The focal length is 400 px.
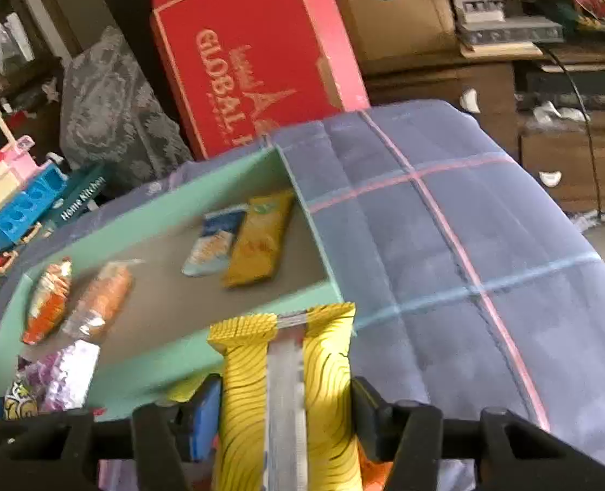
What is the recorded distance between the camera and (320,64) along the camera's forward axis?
64.6cm

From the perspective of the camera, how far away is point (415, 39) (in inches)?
26.88

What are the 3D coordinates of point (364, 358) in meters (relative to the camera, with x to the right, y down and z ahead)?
(0.043, 0.077, 0.267)

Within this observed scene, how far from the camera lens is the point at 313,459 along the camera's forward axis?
106 millimetres

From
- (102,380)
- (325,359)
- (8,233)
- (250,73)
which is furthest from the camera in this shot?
(8,233)

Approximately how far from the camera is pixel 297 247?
1.235 feet

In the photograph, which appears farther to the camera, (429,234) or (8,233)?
(8,233)

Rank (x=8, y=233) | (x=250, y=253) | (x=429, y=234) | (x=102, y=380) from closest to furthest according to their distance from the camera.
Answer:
(x=102, y=380), (x=429, y=234), (x=250, y=253), (x=8, y=233)

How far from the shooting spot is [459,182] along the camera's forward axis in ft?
1.26

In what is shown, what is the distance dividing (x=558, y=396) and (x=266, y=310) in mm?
194

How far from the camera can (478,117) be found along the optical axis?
2.357 feet

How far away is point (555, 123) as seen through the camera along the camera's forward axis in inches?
27.79

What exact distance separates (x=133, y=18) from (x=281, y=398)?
99.5 cm

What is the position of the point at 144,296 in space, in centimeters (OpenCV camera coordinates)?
(-16.7, 5.2, 40.1)

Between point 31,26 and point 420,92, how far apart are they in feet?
4.63

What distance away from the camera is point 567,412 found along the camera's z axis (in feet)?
0.61

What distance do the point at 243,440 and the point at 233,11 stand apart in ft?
2.34

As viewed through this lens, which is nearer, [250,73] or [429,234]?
[429,234]

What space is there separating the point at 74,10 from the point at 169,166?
2.687 ft

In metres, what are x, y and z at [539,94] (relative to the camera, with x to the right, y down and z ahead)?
(0.513, -0.341, 0.726)

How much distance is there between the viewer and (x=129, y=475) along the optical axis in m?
0.25

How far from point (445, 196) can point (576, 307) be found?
17.0cm

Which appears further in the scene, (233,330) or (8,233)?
(8,233)
